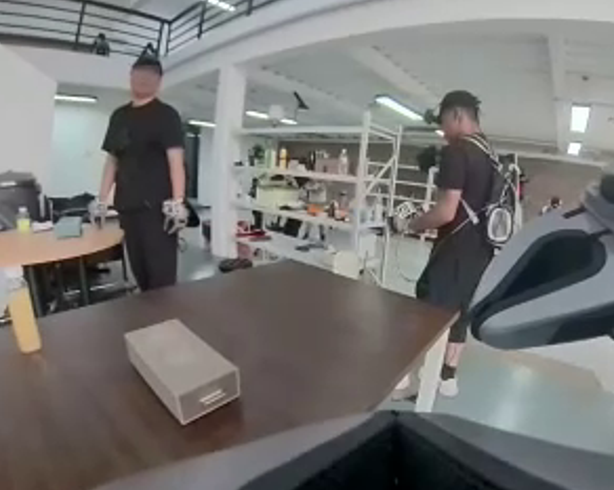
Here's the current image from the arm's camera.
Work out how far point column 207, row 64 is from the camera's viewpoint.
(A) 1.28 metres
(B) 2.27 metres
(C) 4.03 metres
C

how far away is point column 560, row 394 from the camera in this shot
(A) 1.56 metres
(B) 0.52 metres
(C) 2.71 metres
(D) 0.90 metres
A

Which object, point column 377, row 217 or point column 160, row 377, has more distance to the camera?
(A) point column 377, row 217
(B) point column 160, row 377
A

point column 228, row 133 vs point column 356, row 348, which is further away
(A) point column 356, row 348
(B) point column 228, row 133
B

